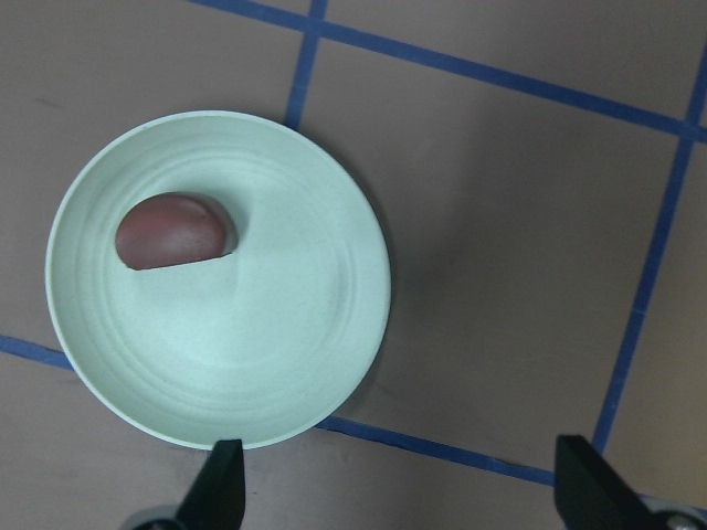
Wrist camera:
Please verify whether the lens is less than 63 centimetres from the spot at pixel column 352, row 350. Answer yes or no.
=> yes
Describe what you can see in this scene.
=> A pale green plate sits on a greyish-brown surface marked with crossing lines of blue tape. A smooth, dark red-brown object with a rounded top and one flat side lies on the plate. Two dark gripper fingers show at the bottom edge of the photo.
i need the depth for the spot at pixel column 333, row 489
In centimeters, please. A rough figure will do.
=> 34 centimetres
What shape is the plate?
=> The plate is round.
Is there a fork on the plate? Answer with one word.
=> No
From this vantage point, how far off is the spot at pixel column 314, row 294 (centimeters)? A rough figure will do.
=> 32 centimetres
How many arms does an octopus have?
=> An octopus has eight arms.
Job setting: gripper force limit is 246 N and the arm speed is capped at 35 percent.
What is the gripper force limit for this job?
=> 246 N
What distance is the point at column 173, row 230 from the camera at (centimeters)? A rough figure will do.
=> 28 centimetres
